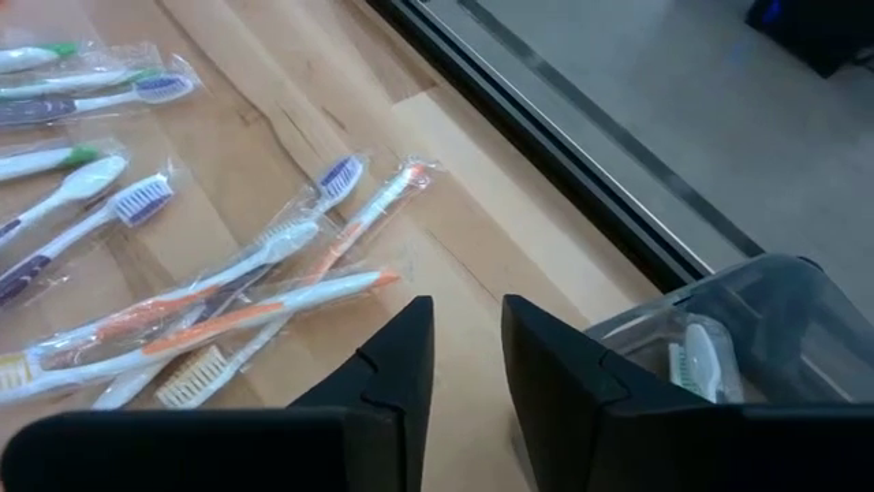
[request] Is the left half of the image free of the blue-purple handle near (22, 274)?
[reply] no
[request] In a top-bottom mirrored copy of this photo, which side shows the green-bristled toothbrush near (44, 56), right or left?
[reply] left
